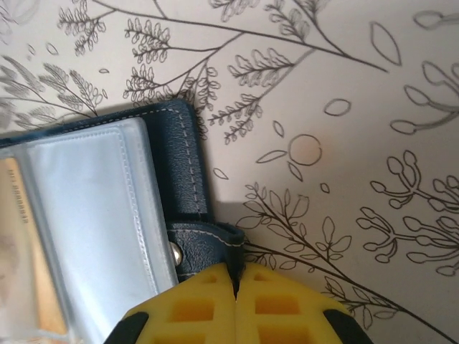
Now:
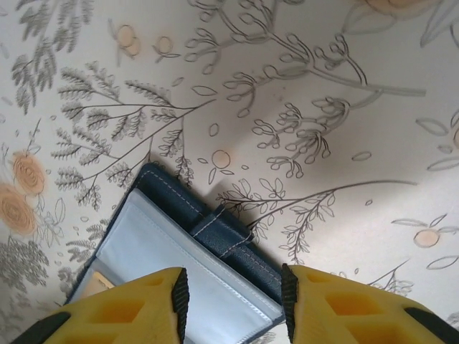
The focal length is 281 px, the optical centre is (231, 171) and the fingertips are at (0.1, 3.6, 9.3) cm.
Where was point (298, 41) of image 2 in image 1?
out of view
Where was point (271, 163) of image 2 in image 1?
[364, 216]
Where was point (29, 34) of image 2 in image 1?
out of view
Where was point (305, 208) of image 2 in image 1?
[343, 293]
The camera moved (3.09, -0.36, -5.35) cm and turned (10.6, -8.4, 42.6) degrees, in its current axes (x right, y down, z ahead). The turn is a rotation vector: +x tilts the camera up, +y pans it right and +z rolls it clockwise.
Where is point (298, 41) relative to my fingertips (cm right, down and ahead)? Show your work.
In image 1: out of view, so can't triangulate
Depth by eye ≈ 10.1 cm
Right of the camera = (x − centre x) × depth ÷ focal length = (298 − 231) × 10.1 ÷ 281 = 2.4 cm
Down from the camera = (y − centre y) × depth ÷ focal length = (41 − 171) × 10.1 ÷ 281 = -4.7 cm
From the fingertips = (right, down, depth) − fingertips = (2.4, -4.7, 10.1) − (0.1, 3.6, 9.3) = (2.3, -8.3, 0.8) cm
Between the fingers? no
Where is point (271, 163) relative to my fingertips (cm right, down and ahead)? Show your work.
In image 1: (364, 216)
Lens distortion: small
Without the rotation = (364, 216) rotated by (-10.6, 8.4, -42.6) degrees = (431, 142)
Shift in x = 431 − 271 = 160 px
Pixels from centre = 431 − 231 = 200 px
Depth = (focal length × move right − pixels from centre × move ahead) ÷ shift = (281 × 3.09 − 200 × (-5.35)) ÷ 160 = (868.29 − (-1070)) ÷ 160 = 1938.29 ÷ 160 = 12.1 cm
Right of the camera = (x − centre x) × depth ÷ focal length = (271 − 231) × 12.1 ÷ 281 = 1.7 cm
Down from the camera = (y − centre y) × depth ÷ focal length = (163 − 171) × 12.1 ÷ 281 = -0.3 cm
From the fingertips = (right, down, depth) − fingertips = (1.7, -0.3, 12.1) − (0.1, 3.6, 9.3) = (1.6, -3.9, 2.8) cm
Between the fingers? no
